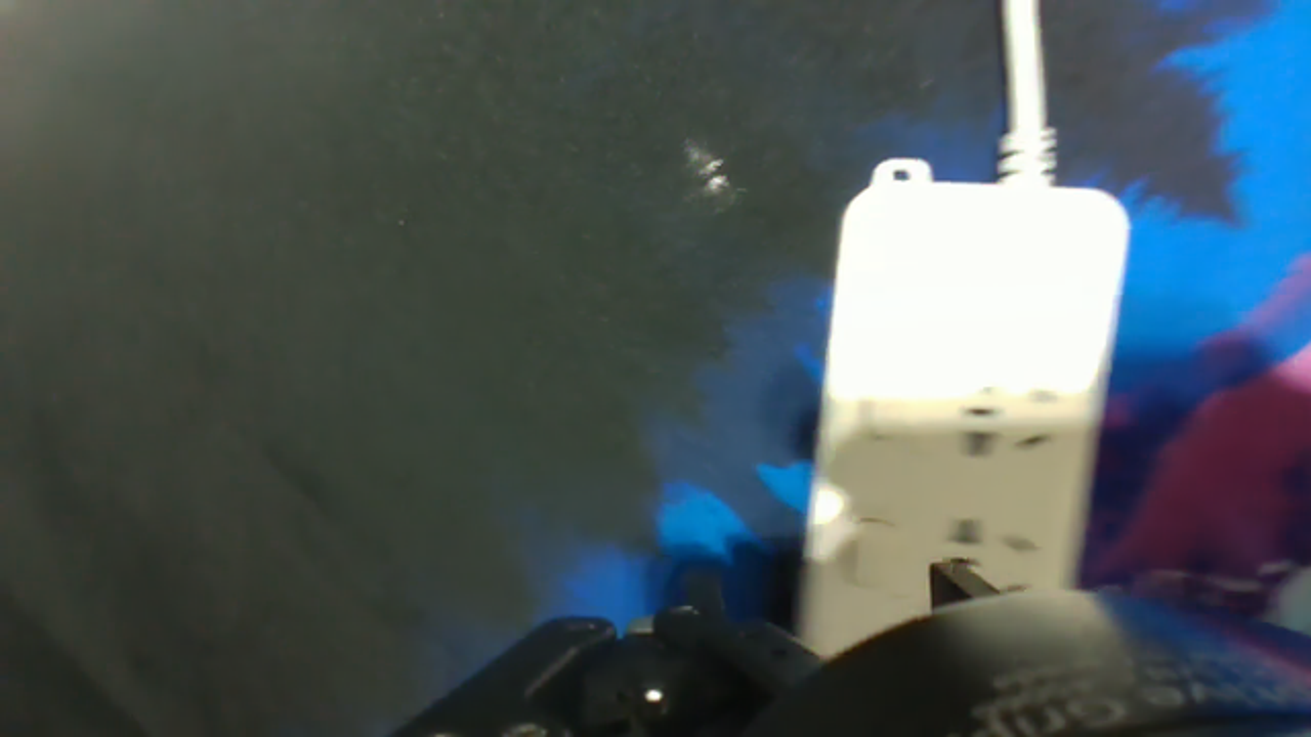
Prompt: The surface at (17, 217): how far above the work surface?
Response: ~0.0 cm

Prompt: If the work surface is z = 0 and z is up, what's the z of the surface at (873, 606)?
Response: ~1.6 cm

